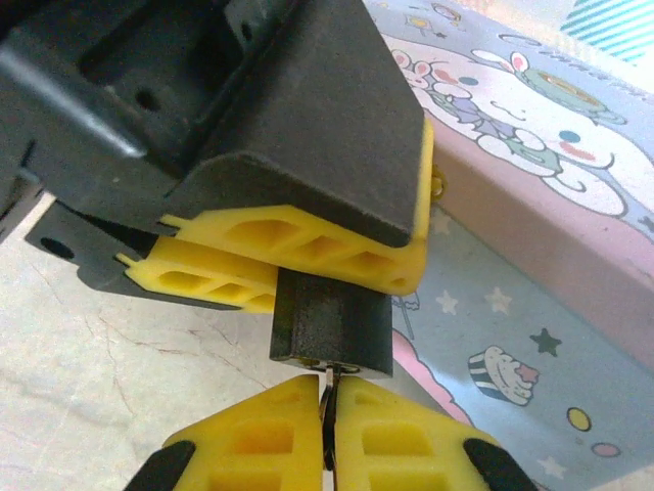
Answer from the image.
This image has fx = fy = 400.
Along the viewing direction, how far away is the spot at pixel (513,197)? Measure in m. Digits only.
0.08
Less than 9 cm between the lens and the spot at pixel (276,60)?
yep
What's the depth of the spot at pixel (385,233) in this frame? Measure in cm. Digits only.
6
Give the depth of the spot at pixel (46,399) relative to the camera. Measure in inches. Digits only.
5
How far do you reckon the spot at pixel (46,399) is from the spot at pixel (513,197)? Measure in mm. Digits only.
146
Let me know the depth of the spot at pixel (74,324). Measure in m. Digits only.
0.14
